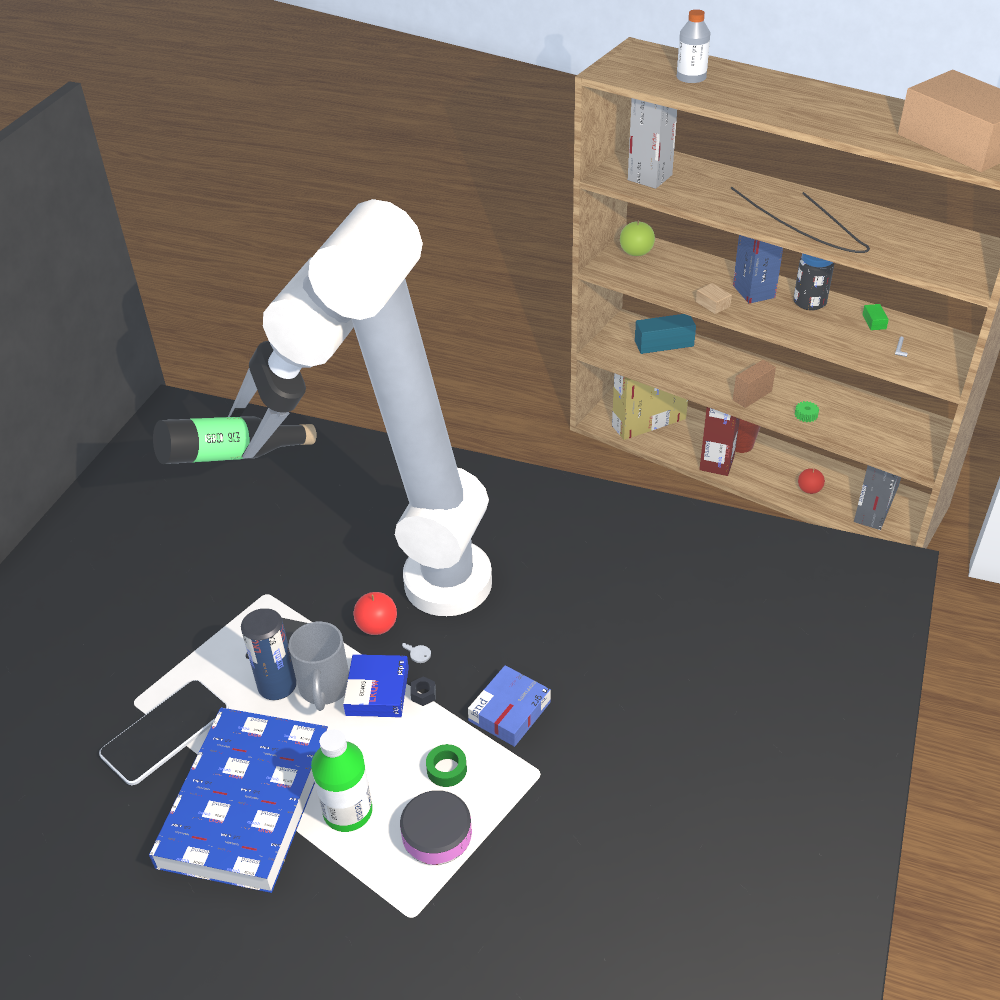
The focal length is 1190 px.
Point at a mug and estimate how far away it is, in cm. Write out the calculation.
Position in the image: (322, 674)
Opposite edges: (311, 622), (329, 703)
Size in the image = √((329 - 311)² + (703 - 622)²) = 83 px
Real size ≈ 11.0 cm
Depth = focal length · real size / size in the image = 1190 · 11.0 / 83 = 157.7 cm
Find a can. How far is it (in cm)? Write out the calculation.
Position in the image: (269, 653)
Opposite edges: (249, 659), (288, 649)
Size in the image = √((288 - 249)² + (659 - 649)²) = 40 px
Real size ≈ 5.1 cm
Depth = focal length · real size / size in the image = 1190 · 5.1 / 40 = 151.7 cm
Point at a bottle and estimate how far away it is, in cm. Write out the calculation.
Position in the image: (341, 782)
Opposite edges: (315, 785), (366, 775)
Size in the image = √((366 - 315)² + (785 - 775)²) = 52 px
Real size ≈ 6.0 cm
Depth = focal length · real size / size in the image = 1190 · 6.0 / 52 = 137.3 cm
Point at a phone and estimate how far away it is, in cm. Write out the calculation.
Position in the image: (162, 732)
Opposite edges: (113, 770), (214, 694)
Size in the image = √((214 - 113)² + (770 - 694)²) = 126 px
Real size ≈ 15.9 cm
Depth = focal length · real size / size in the image = 1190 · 15.9 / 126 = 150.2 cm
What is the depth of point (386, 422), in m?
1.51
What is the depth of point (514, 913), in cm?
136.8
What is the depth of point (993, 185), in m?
2.03
